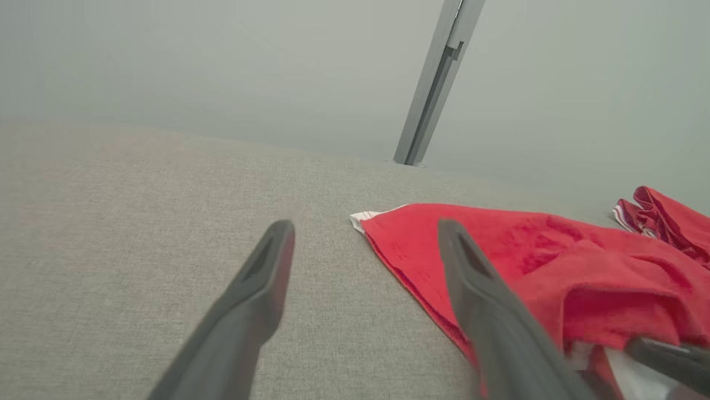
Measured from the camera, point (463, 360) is 21.6 centimetres away.
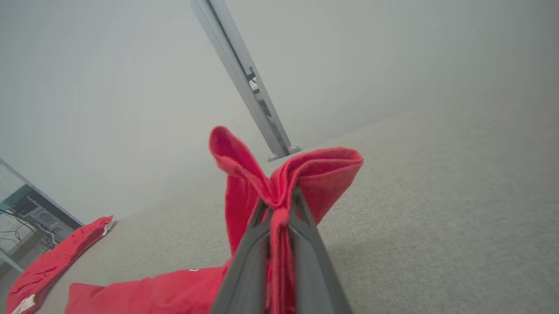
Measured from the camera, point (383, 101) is 62.2 centimetres away.
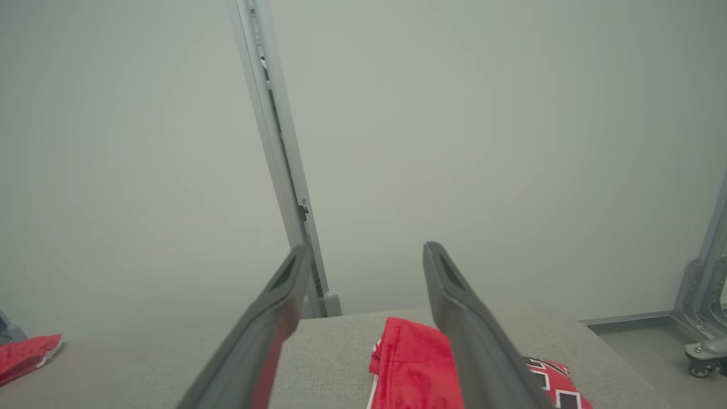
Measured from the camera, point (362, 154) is 61.6 centimetres away.
